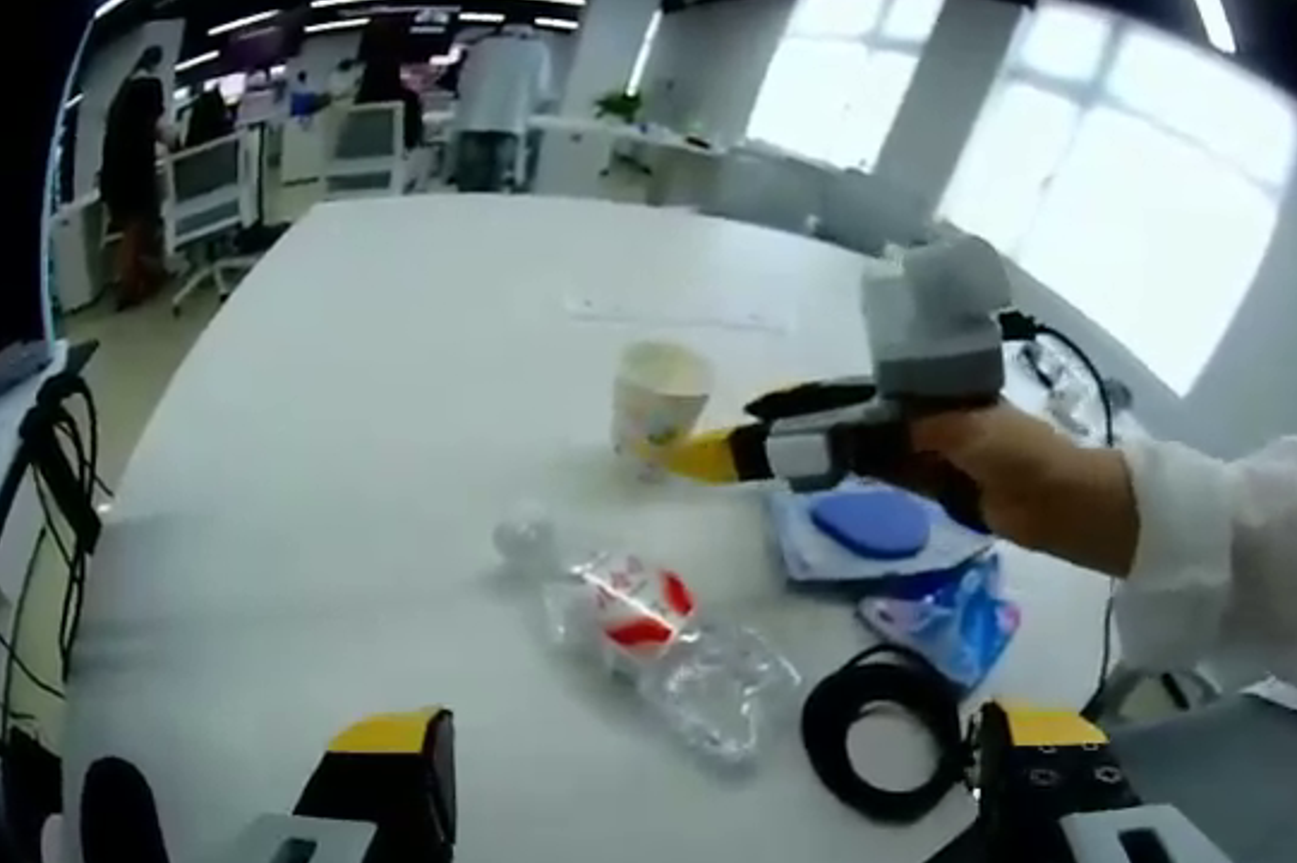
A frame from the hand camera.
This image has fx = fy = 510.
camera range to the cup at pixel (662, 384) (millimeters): 342
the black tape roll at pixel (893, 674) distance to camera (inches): 11.3
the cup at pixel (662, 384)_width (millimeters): 57
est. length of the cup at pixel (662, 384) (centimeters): 9.7
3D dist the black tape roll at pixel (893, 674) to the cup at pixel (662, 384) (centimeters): 24.4
